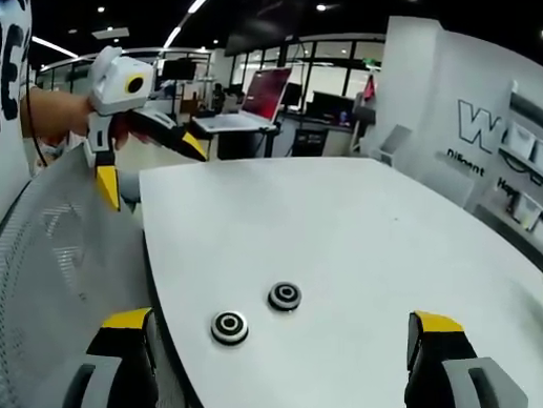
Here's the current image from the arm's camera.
The spot at pixel [330, 227] is at a depth of 45.7cm.
The depth of the spot at pixel [364, 186] is 70.9cm.
The actual distance between the spot at pixel [332, 170] and the spot at pixel [152, 135] is close to 66.1cm.
The spot at pixel [142, 203] lies at a distance from the spot at pixel [330, 227] of about 40.6cm.
In this image, the depth of the spot at pixel [142, 203] is roughly 41.7cm.
Of the spot at pixel [332, 170] and the spot at pixel [395, 293], the one in front from the camera's view is the spot at pixel [395, 293].
